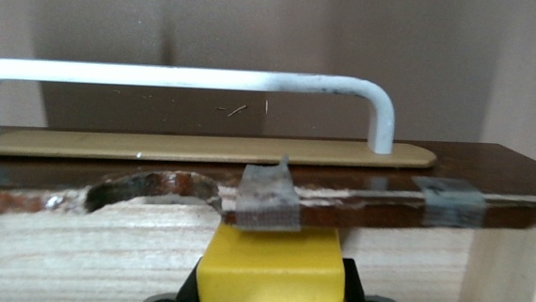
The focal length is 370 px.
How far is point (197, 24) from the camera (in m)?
0.272
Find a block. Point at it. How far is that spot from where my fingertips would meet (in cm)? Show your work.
Where the fingertips would meet: at (279, 278), depth ≈ 16.4 cm
Block: at (271, 295), depth ≈ 12.3 cm
Forward = object depth - fingertip depth = 12.3 - 16.4 = -4.1 cm
Right of the fingertips ≈ 0.0 cm
Down from the fingertips ≈ -0.9 cm
Straight-line distance = √(forward² + right² + down²) = √((-4.1)² + 0.0² + (-0.9)²) = 4.2 cm
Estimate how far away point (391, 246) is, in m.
0.212
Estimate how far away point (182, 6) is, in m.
0.267
